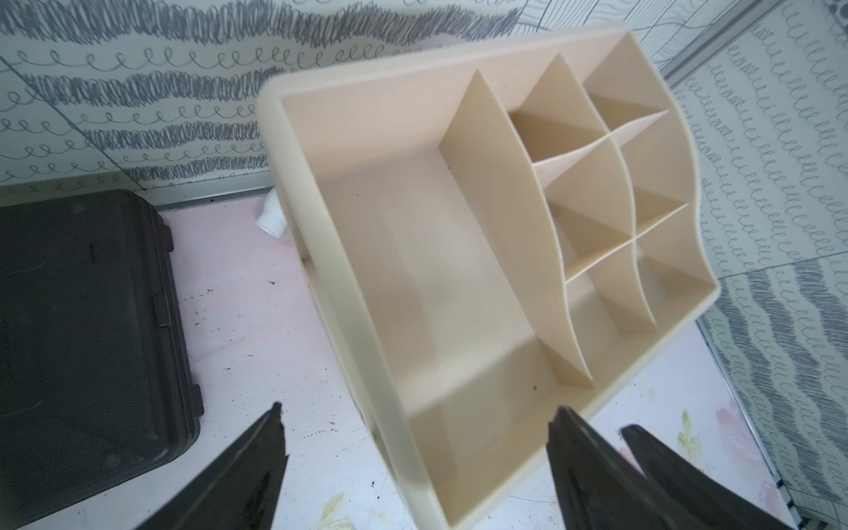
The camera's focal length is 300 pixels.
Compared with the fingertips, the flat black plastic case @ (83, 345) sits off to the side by 26.4 centimetres left.
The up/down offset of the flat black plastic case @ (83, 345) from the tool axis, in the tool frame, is 7.5 centimetres down.
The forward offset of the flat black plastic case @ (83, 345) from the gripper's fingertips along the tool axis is 11.8 centimetres.
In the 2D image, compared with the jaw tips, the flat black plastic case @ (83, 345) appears higher.
